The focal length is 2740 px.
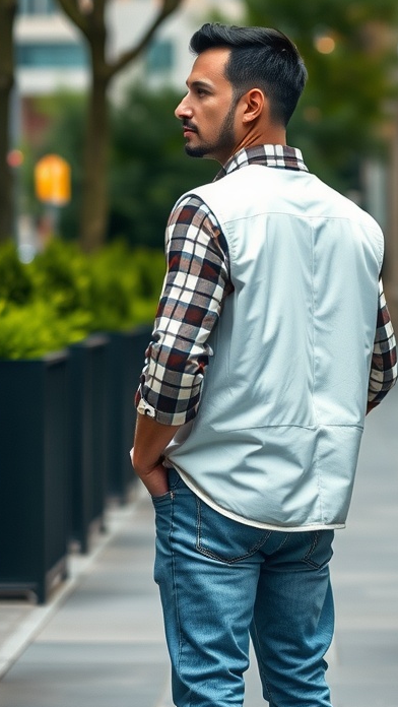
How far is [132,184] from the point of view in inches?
1963

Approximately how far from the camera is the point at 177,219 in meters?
5.51

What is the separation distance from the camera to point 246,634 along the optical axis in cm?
569

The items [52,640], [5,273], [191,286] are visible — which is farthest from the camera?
[5,273]

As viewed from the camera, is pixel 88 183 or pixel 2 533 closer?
pixel 2 533

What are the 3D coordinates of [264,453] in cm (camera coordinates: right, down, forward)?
(13, 20, 555)

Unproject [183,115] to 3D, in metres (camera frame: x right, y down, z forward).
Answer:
(-0.03, -0.50, 5.77)

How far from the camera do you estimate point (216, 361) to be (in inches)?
218

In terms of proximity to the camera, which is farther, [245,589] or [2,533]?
[2,533]

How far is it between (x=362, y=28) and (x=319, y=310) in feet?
145

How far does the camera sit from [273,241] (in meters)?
5.54

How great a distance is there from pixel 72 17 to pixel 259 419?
70.3 feet

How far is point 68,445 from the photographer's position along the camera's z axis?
13622mm

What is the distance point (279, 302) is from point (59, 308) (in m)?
10.9

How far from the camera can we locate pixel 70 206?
177 ft

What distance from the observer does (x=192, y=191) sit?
556 centimetres

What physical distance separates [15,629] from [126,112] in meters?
39.9

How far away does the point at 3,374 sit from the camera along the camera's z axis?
12.2 meters

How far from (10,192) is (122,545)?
16.2 feet

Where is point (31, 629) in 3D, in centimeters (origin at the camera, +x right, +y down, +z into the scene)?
(-70, 116, 1159)

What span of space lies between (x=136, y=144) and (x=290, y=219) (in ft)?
149

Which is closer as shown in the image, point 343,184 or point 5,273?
point 5,273

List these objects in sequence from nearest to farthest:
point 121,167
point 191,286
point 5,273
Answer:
point 191,286 → point 5,273 → point 121,167
